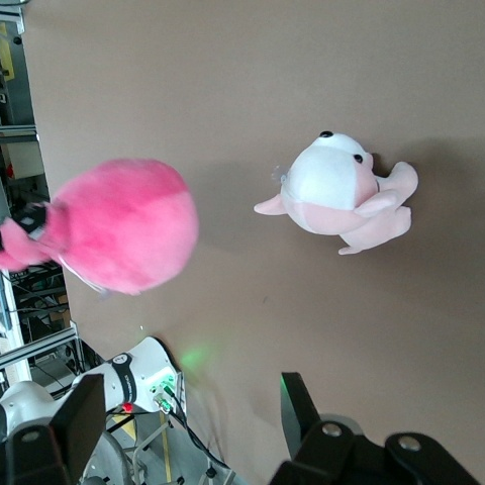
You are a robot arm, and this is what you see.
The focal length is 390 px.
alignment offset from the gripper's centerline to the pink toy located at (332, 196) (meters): 0.133 right, 0.080 up
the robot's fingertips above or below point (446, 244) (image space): below
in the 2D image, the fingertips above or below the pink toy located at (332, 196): below
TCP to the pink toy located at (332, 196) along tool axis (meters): 0.251
